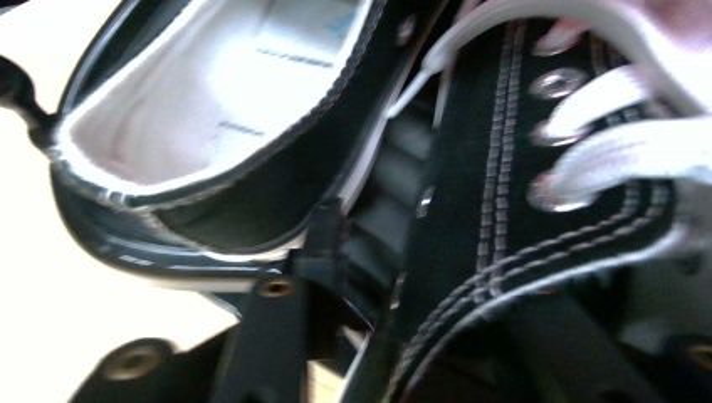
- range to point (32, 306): 0.223 meters
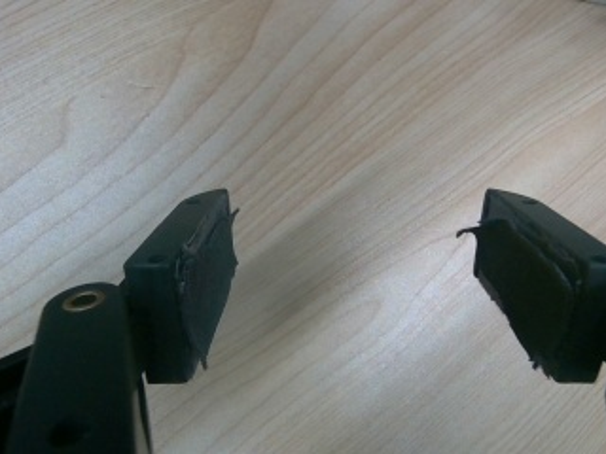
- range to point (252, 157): 0.164 meters
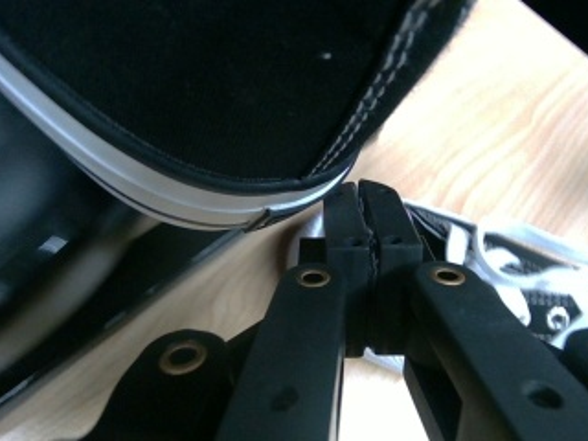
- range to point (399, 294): 0.085 meters
